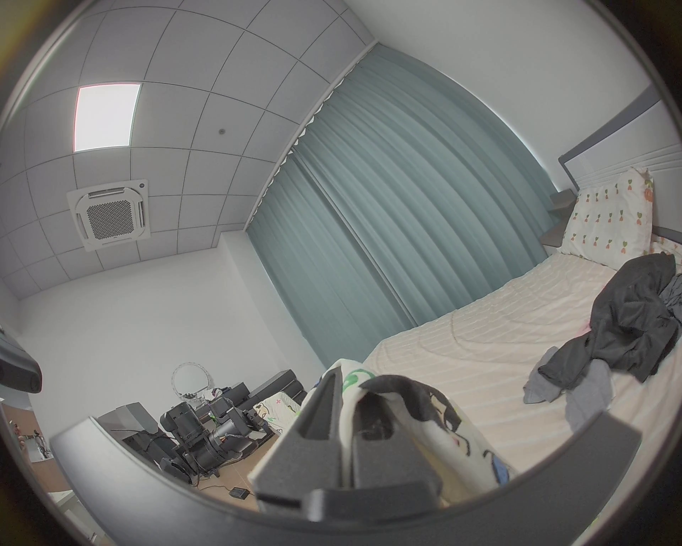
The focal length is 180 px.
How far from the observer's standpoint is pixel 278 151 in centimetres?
204.6

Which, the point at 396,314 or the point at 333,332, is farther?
the point at 333,332

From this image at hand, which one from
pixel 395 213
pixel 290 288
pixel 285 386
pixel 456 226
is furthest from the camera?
pixel 290 288

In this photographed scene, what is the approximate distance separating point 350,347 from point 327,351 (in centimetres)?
41.9

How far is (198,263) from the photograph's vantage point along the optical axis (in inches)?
100.22

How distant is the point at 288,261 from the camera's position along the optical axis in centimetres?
253.0

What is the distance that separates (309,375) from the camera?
94.70 inches

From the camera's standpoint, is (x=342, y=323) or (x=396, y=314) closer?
(x=396, y=314)

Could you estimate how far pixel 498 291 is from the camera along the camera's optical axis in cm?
96.6

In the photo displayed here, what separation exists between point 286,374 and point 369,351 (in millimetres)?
1176

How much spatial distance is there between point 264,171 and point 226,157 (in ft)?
1.954

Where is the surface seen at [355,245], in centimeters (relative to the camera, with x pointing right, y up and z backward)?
(15.4, 28.5, -188.7)

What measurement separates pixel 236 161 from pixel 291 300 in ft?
6.598

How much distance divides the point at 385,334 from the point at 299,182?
206.4cm

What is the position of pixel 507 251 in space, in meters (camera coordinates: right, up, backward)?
(1.320, 0.167, -1.129)

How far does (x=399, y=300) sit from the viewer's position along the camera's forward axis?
68.38 inches

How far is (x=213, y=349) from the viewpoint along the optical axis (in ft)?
6.805

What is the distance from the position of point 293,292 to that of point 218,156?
6.554 feet

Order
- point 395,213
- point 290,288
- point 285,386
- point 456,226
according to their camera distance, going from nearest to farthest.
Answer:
point 456,226 < point 395,213 < point 285,386 < point 290,288

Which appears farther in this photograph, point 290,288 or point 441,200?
point 290,288

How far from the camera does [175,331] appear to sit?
1860 millimetres

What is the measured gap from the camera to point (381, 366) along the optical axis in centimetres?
117.5

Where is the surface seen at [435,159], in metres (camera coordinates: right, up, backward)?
(0.799, 0.949, -1.276)
